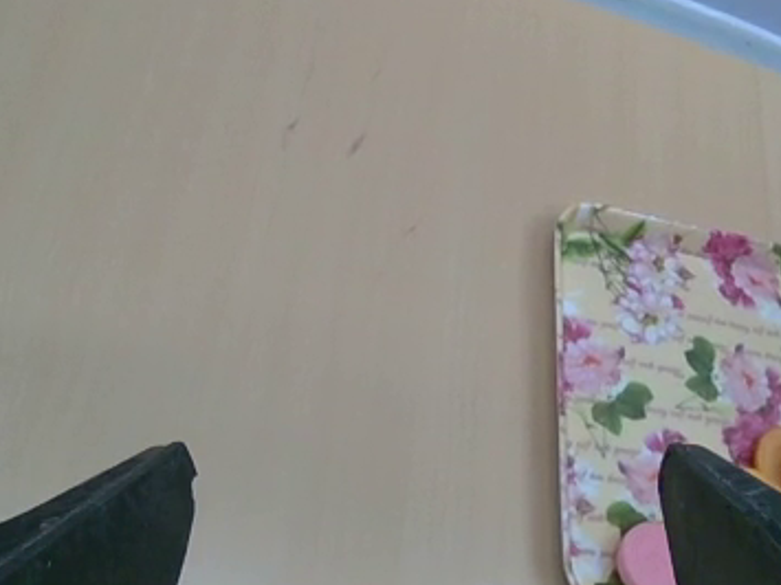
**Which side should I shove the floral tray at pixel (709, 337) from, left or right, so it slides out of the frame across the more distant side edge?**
right

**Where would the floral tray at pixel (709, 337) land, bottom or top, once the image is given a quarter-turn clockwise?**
bottom

